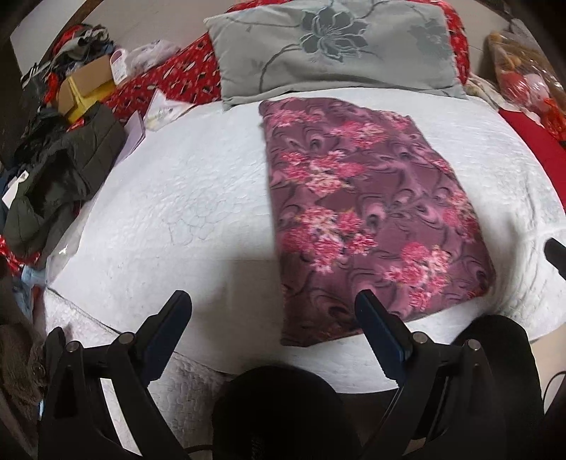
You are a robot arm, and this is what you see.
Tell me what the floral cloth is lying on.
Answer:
The floral cloth is lying on the white quilted bedspread.
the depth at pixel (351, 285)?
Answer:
~13.7 cm
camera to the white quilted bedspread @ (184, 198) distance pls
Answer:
~25.0 cm
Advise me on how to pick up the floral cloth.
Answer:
Pinch it gently by an edge or corner and lift slowly, since it is soft and will fold as it rises.
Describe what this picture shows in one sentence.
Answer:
A bed with a white quilted cover has a floral maroon cloth laid on it and a grey flower-patterned pillow behind, with clothes and bags piled at the sides and black gripper fingers in the foreground.
